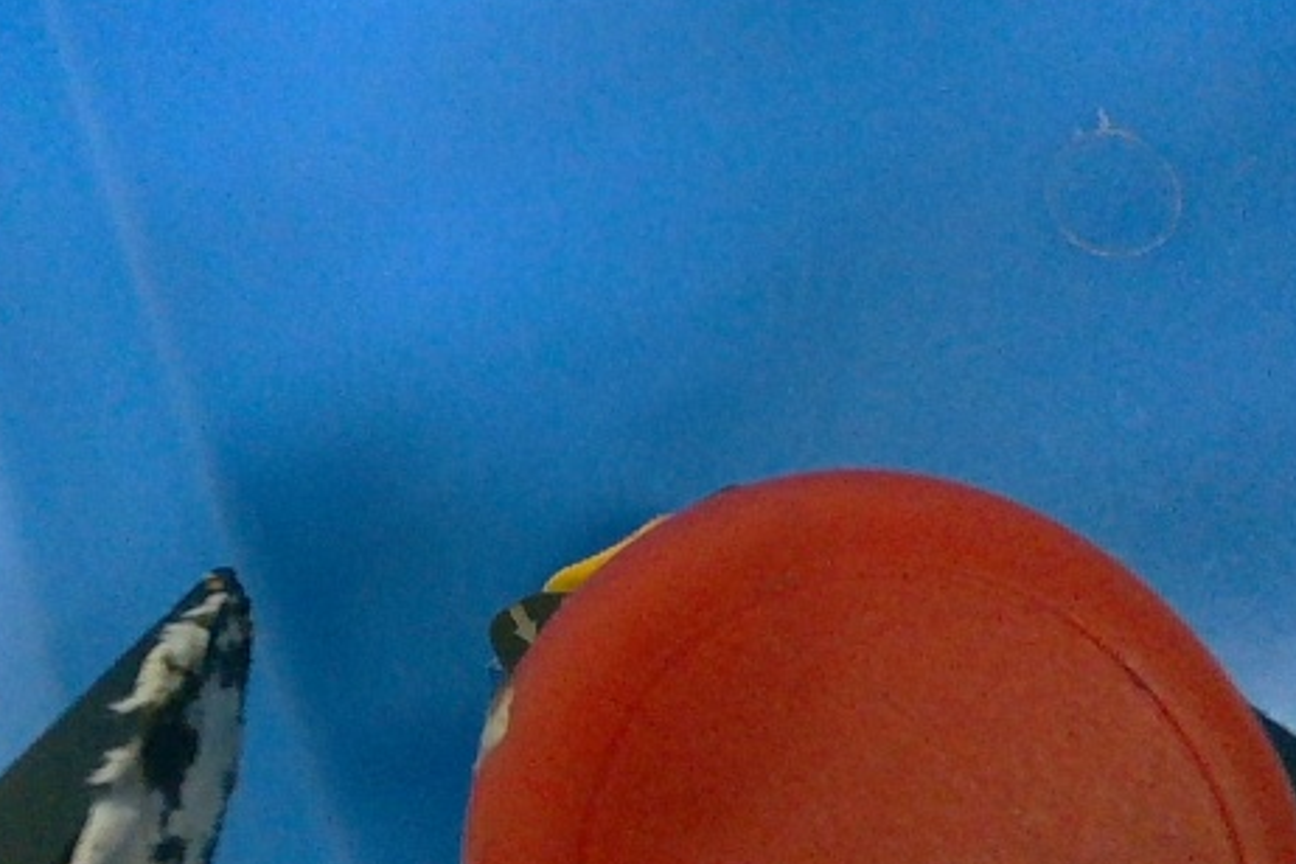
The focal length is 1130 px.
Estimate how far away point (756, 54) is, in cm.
14.2
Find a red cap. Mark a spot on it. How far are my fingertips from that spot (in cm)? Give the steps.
Where the fingertips would meet: pixel (623, 595), depth ≈ 10.0 cm
Red cap: pixel (890, 744), depth ≈ 5.4 cm
Ahead = object depth − fingertip depth = 5.4 − 10.0 = -4.6 cm
Right of the fingertips ≈ 0.9 cm
Down from the fingertips ≈ -0.3 cm
Total distance = √(ahead² + right² + down²) = √((-4.6)² + 0.9² + (-0.3)²) = 4.7 cm
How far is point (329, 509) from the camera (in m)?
0.130
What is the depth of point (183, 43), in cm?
14.8
